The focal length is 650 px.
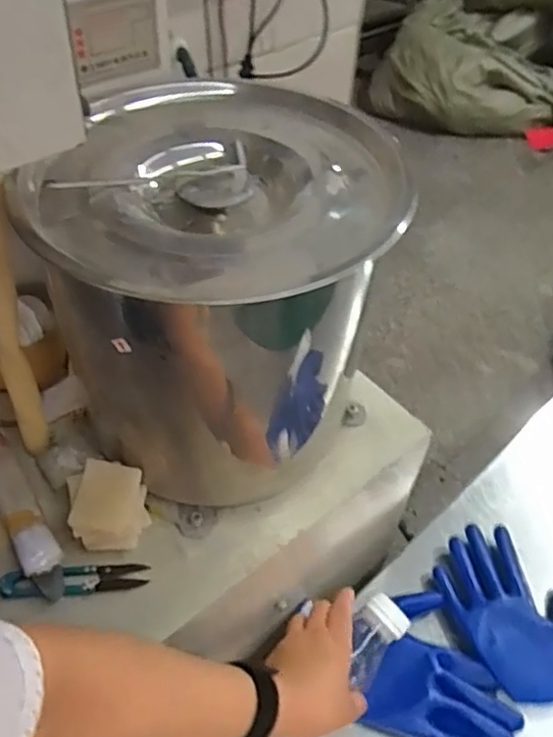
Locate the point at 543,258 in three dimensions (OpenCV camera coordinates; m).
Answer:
(0.917, -0.382, 2.258)

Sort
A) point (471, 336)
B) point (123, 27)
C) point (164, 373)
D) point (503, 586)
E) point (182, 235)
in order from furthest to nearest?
1. point (471, 336)
2. point (503, 586)
3. point (164, 373)
4. point (123, 27)
5. point (182, 235)

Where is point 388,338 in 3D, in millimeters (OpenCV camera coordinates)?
(331, -90, 1948)

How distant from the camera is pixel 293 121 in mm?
481

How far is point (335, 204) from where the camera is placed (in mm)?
424

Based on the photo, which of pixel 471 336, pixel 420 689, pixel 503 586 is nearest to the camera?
pixel 420 689

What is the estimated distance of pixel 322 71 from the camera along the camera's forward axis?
1.12 metres

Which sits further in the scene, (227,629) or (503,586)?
(503,586)

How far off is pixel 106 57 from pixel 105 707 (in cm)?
43.5

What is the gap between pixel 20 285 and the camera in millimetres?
603

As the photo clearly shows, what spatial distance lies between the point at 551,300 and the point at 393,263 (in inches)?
21.75

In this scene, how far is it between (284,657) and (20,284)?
40.2 centimetres

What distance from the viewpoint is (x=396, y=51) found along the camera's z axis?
8.570 ft

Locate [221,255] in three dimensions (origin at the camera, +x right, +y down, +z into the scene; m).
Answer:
(-0.032, -0.066, 0.375)

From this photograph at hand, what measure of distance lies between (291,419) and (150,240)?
0.701 ft

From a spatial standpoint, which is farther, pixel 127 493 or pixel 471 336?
pixel 471 336

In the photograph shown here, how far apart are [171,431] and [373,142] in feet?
0.89

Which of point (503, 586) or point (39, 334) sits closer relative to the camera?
point (39, 334)

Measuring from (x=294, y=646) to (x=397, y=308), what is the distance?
1693 mm

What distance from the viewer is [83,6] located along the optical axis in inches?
17.13

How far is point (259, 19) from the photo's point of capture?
3.351 ft

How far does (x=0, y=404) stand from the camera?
0.59 m

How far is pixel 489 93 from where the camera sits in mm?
2543
